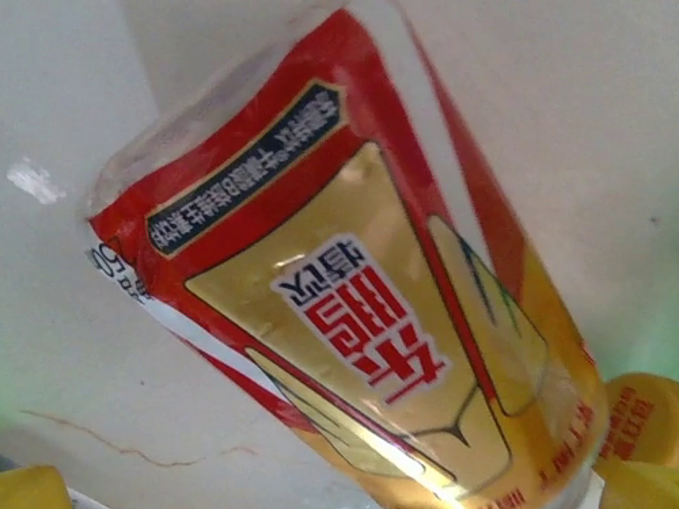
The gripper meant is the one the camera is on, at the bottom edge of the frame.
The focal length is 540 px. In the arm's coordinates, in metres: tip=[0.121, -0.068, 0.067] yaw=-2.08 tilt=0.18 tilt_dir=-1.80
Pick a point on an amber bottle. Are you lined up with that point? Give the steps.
Amber bottle: at (363, 306)
Where the gripper would land: (325, 467)
Error right in the picture ≈ 0.005 m
Error up in the picture ≈ 0.037 m
Picture right, in the arm's axes = (cos(yaw), sin(yaw)) = (cos(-2.08), sin(-2.08)) = (-0.487, -0.873)
Picture up, in the arm's axes = (-sin(yaw), cos(yaw)) = (0.873, -0.487)
Move = error right × picture right + error up × picture up = 0.005 × (-0.487, -0.873) + 0.037 × (0.873, -0.487) = (0.030, -0.022) m
New position = tip + move = (0.121, -0.068) + (0.030, -0.022) = (0.151, -0.090) m
Distance to move = √(0.030² + (-0.022)²) = 0.037 m
Lined up (within 0.02 m)? 0.037 ≥ 0.02, so no
